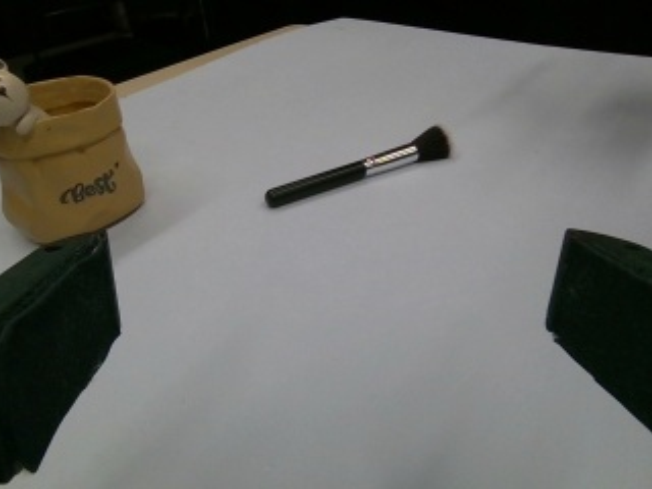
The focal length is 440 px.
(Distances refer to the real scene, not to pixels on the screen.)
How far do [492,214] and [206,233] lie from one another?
176 mm

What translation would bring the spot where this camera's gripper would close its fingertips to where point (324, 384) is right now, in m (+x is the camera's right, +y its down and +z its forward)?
(-0.004, 0.051, 0.070)

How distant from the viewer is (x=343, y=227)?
26.8cm

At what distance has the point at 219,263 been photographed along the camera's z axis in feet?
0.789

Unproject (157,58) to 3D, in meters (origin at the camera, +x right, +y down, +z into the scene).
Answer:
(-0.497, -0.551, 1.268)

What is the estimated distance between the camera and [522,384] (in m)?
0.185

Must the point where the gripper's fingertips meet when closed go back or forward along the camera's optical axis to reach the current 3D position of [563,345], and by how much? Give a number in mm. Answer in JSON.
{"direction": "back", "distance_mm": 20}

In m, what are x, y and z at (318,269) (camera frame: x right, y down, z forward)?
(-0.004, 0.014, 0.238)

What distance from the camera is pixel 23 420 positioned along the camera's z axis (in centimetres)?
6.2

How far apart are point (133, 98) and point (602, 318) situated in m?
0.459

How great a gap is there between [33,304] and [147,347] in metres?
0.140

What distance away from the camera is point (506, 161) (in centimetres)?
33.3

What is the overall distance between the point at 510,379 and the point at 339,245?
0.111 m

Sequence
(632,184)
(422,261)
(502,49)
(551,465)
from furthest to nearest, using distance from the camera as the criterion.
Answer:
(502,49) > (632,184) > (422,261) > (551,465)

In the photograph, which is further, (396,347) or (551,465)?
(396,347)

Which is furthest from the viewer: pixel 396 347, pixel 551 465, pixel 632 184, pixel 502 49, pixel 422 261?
pixel 502 49

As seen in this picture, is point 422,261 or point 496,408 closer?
point 496,408

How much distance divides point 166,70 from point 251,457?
0.524 meters

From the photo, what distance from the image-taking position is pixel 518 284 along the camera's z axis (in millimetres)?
231

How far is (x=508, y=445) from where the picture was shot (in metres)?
0.165

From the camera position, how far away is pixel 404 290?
0.227m

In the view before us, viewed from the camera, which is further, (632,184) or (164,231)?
(632,184)

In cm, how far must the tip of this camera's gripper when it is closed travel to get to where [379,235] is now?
15.3

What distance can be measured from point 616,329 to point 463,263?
0.166m

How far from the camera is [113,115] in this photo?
0.247m

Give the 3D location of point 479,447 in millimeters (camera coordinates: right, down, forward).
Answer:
(56, 74, 164)

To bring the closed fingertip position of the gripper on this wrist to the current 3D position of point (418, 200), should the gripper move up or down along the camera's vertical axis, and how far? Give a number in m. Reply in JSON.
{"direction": "up", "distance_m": 0.035}
